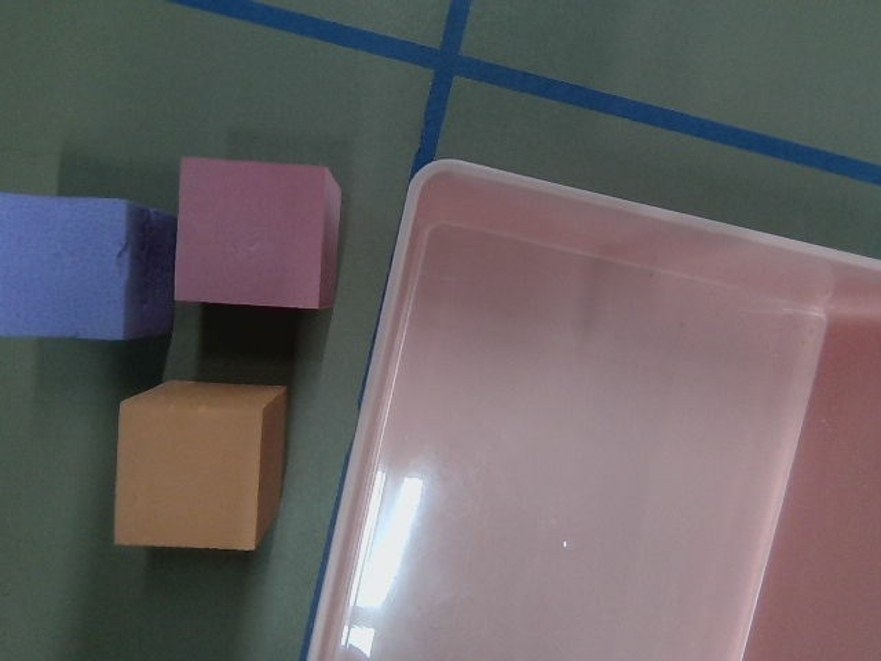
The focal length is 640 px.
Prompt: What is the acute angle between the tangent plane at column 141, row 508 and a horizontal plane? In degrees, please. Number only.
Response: 2

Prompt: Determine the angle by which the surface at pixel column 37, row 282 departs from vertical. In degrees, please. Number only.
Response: 89

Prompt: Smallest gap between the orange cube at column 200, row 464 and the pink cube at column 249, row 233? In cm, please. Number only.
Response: 4.3

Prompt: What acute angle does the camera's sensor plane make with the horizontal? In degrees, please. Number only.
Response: 6

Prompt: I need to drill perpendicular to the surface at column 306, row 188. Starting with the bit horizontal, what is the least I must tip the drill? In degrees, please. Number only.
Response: 86

